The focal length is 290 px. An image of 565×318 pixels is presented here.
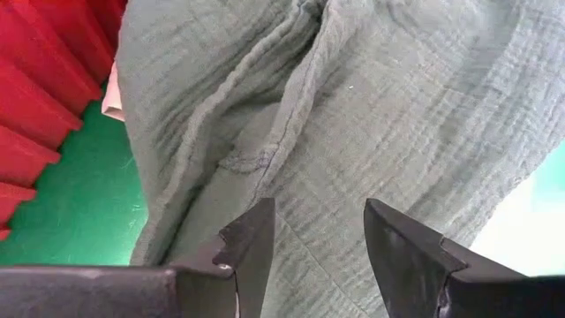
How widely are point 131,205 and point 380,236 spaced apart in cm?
21.2

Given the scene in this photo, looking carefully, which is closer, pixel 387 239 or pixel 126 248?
pixel 387 239

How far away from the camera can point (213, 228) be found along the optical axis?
0.157 metres

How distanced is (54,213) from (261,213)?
21.9cm

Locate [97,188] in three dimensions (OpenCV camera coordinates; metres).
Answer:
(-0.152, 0.022, 0.231)

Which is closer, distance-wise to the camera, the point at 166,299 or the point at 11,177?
the point at 166,299

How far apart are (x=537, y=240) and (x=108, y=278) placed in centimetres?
38.2

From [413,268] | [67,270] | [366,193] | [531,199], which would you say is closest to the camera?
[67,270]

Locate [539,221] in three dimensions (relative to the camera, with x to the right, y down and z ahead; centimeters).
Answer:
(26.6, 6.2, 29.5)

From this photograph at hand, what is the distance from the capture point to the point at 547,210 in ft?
0.985

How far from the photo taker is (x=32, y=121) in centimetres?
19.2

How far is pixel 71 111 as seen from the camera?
0.227 metres

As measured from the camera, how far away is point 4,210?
0.204m

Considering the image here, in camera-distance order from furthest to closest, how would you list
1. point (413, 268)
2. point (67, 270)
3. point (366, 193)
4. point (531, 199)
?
point (531, 199) > point (366, 193) > point (413, 268) > point (67, 270)

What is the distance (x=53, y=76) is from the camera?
0.192 m

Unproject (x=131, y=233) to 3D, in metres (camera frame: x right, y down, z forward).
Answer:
(-0.122, 0.057, 0.225)

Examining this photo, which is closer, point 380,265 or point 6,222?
point 380,265

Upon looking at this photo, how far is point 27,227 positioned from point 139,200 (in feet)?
0.263

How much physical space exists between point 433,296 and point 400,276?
0.014 m

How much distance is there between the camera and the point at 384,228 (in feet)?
0.273

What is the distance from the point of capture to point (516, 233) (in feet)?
0.937

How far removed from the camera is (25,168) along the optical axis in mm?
204

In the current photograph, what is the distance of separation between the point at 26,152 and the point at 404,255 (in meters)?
0.247
